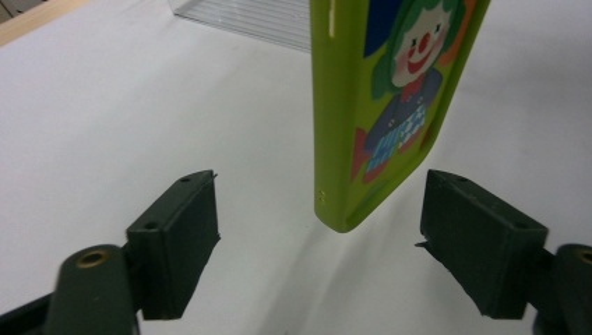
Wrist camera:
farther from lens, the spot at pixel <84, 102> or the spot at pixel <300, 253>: The spot at pixel <84, 102>.
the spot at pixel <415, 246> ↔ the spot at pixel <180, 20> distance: 30.7 centimeters.
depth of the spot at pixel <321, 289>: 15.4 centimeters.
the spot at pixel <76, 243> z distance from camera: 17.0 centimeters.
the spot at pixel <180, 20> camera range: 31.3 centimeters.
